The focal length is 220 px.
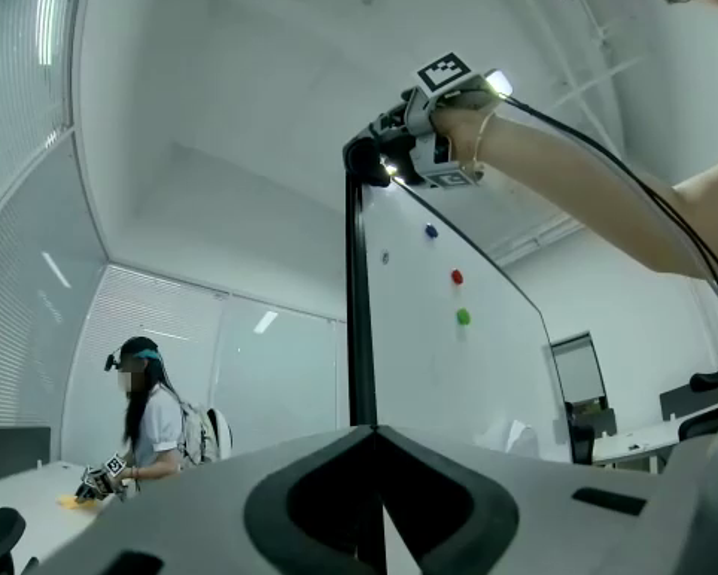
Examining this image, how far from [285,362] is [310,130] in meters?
2.313

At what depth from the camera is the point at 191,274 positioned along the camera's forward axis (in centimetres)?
183.1

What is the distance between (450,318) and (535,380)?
45.7cm

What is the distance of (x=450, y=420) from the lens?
0.204 m

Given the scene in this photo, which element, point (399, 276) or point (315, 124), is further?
point (315, 124)

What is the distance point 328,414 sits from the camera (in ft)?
6.763

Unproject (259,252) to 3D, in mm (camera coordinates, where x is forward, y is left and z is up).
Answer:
(2310, 1047, 387)

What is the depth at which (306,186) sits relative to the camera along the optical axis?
2.619 m

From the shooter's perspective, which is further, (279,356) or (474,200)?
(474,200)

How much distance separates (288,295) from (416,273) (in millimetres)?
2226

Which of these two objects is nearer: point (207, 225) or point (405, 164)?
point (405, 164)

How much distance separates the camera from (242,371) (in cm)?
178.5

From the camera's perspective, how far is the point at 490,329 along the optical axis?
0.385 m

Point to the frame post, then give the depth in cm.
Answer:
(361, 309), 19.9 cm

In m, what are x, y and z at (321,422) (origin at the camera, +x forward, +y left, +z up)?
(1.978, 0.397, -1.335)

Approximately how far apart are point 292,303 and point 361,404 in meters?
2.312

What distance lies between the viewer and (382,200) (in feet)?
1.068

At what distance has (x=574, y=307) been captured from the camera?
174.9 cm
